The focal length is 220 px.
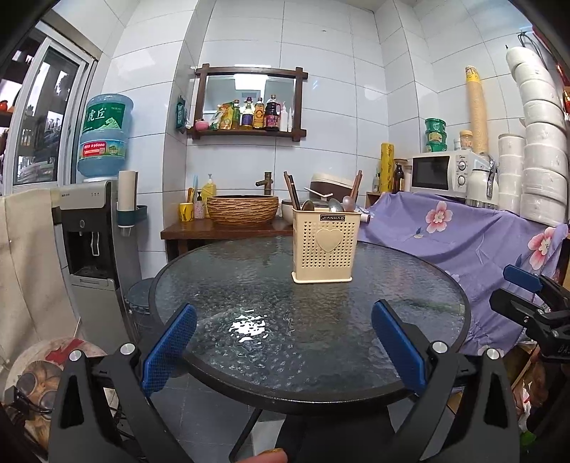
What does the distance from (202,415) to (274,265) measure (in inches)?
29.15

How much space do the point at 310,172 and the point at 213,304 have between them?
126.6 cm

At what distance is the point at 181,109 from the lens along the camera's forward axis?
94.5 cm

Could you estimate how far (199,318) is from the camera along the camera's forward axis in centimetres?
31.7

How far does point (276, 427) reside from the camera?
63.6 cm

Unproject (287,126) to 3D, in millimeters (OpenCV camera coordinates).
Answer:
(20, -729, 1278)

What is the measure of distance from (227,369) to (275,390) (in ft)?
0.211

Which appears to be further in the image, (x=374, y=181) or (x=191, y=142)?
(x=374, y=181)

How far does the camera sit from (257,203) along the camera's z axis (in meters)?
1.016

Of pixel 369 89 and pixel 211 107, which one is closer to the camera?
pixel 211 107

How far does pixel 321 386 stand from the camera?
7.79 inches

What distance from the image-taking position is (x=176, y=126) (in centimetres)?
96.6

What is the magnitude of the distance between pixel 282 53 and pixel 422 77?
1055 mm

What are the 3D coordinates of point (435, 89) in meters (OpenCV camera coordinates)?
(1.151, -1.145, 1.055)

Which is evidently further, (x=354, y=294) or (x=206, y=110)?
(x=206, y=110)

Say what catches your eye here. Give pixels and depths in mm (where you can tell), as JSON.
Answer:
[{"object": "cream perforated utensil holder", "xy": [325, 246], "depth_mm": 450}, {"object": "round glass table", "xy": [249, 321]}, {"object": "microwave", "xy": [442, 173], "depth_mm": 906}, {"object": "water dispenser", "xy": [93, 232]}, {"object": "woven basin", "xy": [242, 208], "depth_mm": 999}, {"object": "purple floral cloth", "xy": [481, 242]}]

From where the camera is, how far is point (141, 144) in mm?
849

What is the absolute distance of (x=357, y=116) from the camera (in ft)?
4.589
